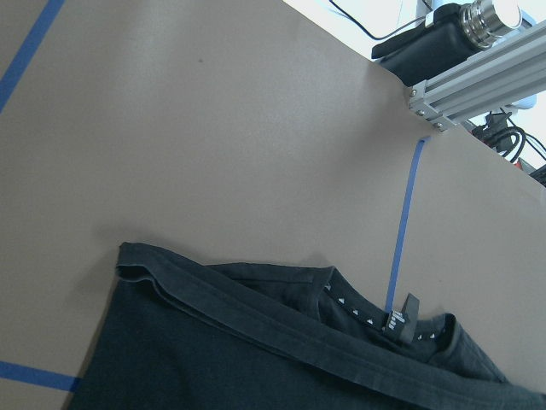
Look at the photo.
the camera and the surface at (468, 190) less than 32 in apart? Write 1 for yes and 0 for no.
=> 1
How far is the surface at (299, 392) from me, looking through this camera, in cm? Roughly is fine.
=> Roughly 35 cm from the viewpoint.
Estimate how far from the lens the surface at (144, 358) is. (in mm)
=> The depth is 301 mm.
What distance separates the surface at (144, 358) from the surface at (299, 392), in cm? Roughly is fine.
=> I'd say 14 cm.
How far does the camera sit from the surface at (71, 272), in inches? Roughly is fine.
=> I'd estimate 11 in.
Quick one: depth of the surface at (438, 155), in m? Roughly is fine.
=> Around 0.51 m.
